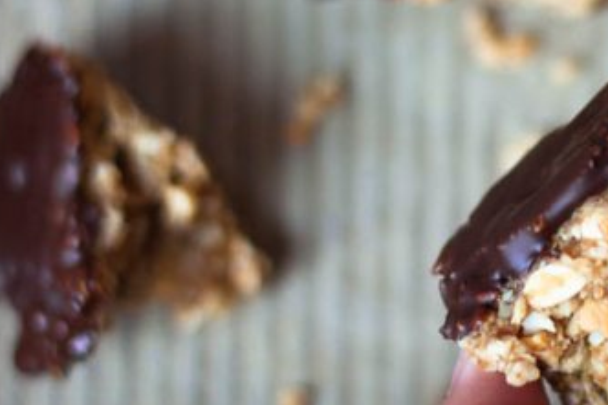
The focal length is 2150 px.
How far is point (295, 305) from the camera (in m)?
0.291
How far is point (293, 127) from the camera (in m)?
0.291
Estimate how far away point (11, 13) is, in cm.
29.7
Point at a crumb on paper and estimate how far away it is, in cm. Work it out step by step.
Pixel: (497, 41)
Opposite edges: (464, 19), (532, 59)
Size in the image = √((532 − 464)² + (59 − 19)²) = 79 px
Physical size ≈ 1.1 cm
Depth = focal length × physical size / size in the image = 2150 × 1.1 / 79 = 29.9 cm
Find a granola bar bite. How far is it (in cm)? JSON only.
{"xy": [607, 253], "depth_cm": 20.3}
